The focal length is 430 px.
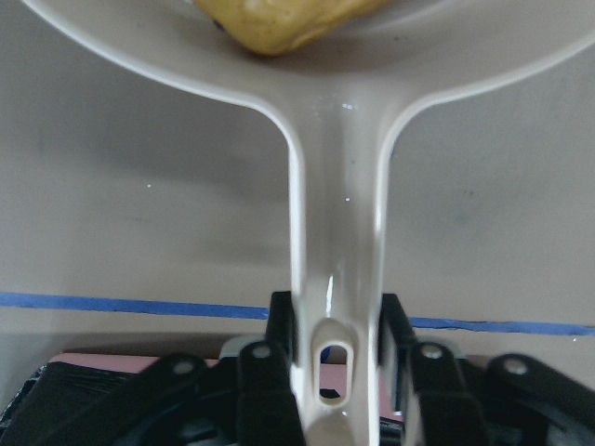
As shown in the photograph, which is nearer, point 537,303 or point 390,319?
point 390,319

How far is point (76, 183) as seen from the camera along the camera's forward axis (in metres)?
0.19

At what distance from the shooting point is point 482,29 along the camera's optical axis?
0.490 ft

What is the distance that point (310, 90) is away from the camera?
145mm

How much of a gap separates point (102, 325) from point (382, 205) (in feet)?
0.56

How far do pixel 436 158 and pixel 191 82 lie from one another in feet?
0.41

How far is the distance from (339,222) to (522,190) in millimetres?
127

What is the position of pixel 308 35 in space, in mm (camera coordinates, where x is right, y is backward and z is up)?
(2, -144, 62)

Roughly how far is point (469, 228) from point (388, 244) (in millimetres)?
44

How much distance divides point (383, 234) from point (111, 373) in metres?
0.18

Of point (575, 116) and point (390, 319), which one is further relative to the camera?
point (575, 116)

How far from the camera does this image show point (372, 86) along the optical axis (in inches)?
5.61

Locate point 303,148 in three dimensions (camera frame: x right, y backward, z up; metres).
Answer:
(0.001, -0.142, 0.024)

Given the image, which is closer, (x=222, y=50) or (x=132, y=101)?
(x=222, y=50)

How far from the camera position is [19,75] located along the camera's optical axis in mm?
168

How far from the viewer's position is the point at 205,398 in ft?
0.32

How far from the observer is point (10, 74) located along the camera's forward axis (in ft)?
0.55

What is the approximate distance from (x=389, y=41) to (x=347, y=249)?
0.08 meters

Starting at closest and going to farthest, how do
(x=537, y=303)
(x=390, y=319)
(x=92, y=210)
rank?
1. (x=390, y=319)
2. (x=92, y=210)
3. (x=537, y=303)

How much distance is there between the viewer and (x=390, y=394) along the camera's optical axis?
4.99 inches

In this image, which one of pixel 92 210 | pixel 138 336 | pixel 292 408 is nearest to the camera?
pixel 292 408

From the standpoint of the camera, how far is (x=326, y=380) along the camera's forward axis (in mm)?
186

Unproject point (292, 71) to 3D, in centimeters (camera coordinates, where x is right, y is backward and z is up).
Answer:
(-0.3, -14.9, 5.2)
